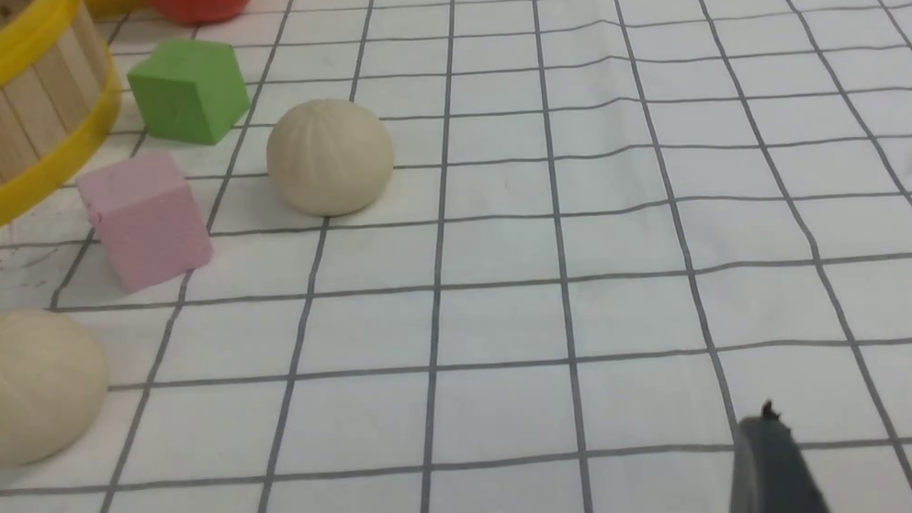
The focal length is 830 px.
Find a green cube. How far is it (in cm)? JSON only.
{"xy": [190, 90], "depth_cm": 37.2}
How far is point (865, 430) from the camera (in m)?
0.260
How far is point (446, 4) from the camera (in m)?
0.489
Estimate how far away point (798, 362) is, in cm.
28.0
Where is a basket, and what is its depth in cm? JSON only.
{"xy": [18, 70], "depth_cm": 34.2}
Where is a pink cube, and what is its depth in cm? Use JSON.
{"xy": [137, 194], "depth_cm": 30.3}
